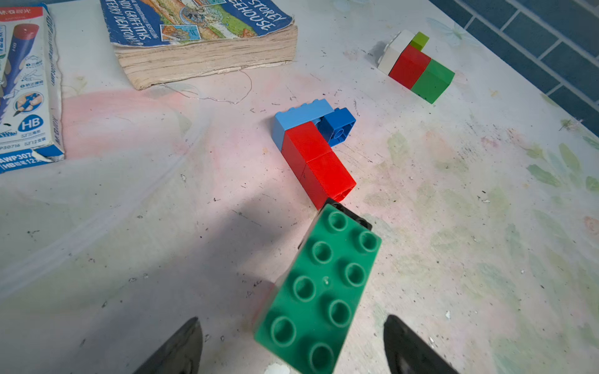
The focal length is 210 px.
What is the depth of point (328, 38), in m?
0.327
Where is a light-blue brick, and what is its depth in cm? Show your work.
Pixel: (310, 112)
Opposite edges: (272, 136), (322, 99)
Size in the image = √((322 − 272)² + (136 − 99)²) = 62 px
Actual size ≈ 6.6 cm
Depth = focal length × actual size / size in the image = 210 × 6.6 / 62 = 22.4 cm
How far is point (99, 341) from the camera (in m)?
0.141
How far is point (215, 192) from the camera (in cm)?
19.7
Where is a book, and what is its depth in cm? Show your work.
Pixel: (173, 39)
Opposite edges: (113, 44), (296, 44)
Size in the image = 296 − 113 = 183 px
Actual size ≈ 19.1 cm
Depth = focal length × actual size / size in the image = 210 × 19.1 / 183 = 21.9 cm
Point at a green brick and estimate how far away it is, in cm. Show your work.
Pixel: (435, 78)
Opposite edges: (422, 74), (444, 89)
Size in the image = √((444 − 422)² + (89 − 74)²) = 27 px
Actual size ≈ 3.7 cm
Depth = focal length × actual size / size in the image = 210 × 3.7 / 27 = 28.8 cm
